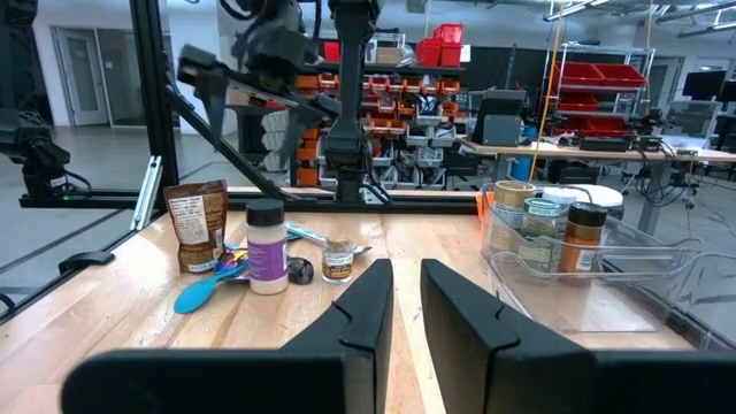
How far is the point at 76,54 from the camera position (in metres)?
4.55

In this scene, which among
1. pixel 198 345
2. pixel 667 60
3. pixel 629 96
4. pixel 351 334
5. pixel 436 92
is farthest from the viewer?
pixel 667 60

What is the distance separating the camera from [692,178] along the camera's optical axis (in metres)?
3.54

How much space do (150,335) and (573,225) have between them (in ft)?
1.63

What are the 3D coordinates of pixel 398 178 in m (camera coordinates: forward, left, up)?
(2.373, -0.185, 0.198)

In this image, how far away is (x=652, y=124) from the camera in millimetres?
2729

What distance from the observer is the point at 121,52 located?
4.60m

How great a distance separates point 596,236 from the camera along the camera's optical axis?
444 mm

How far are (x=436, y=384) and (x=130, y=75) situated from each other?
567.1 centimetres

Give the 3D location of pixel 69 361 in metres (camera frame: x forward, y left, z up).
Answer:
(0.330, 0.268, -0.135)

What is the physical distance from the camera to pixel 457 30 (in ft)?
6.89

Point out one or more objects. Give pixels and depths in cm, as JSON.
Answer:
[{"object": "brown pouch", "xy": [197, 224], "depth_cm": 47.4}, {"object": "jar", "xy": [267, 248], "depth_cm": 43.4}]

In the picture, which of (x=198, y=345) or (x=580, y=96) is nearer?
(x=198, y=345)

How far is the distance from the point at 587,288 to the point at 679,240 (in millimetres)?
2929

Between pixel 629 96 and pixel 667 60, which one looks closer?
pixel 629 96

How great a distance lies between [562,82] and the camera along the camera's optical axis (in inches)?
142.85

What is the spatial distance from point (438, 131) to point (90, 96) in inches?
186.41

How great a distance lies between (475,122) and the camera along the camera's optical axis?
229.1cm
